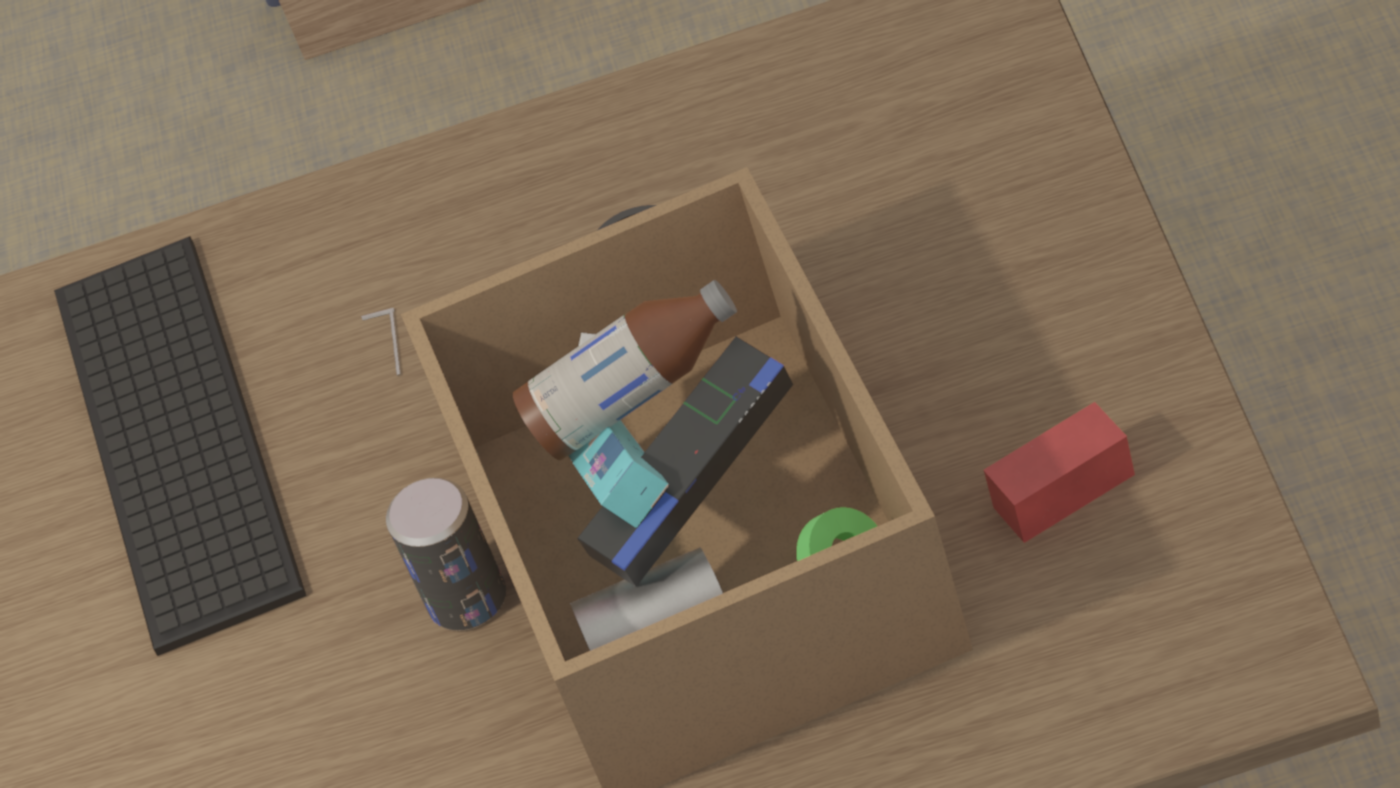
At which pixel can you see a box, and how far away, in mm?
(692,457), 2722 mm

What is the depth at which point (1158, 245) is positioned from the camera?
295.2 cm

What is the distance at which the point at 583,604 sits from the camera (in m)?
2.731

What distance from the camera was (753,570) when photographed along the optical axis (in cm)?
283.0

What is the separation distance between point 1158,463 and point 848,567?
0.324 metres

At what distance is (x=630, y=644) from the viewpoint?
8.527 feet

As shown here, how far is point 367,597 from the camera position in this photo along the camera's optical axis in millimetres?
2903

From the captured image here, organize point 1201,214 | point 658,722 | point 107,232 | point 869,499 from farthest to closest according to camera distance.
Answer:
1. point 107,232
2. point 1201,214
3. point 869,499
4. point 658,722

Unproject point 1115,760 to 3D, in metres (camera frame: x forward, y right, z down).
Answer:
(2.647, 0.306, 0.270)

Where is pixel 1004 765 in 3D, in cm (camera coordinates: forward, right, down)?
(266.6, 22.6, 27.5)

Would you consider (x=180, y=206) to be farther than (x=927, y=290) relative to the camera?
Yes

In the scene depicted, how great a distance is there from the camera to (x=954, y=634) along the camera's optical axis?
8.915ft

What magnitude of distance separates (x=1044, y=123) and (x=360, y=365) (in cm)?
61.8

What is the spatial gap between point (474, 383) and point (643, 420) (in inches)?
5.65

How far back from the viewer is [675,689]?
2.648 meters

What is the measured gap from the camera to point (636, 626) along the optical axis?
2.711 metres

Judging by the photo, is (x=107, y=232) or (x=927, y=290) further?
(x=107, y=232)

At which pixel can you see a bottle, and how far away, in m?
(619,369), 2.734 m

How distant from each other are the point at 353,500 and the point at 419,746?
264 millimetres
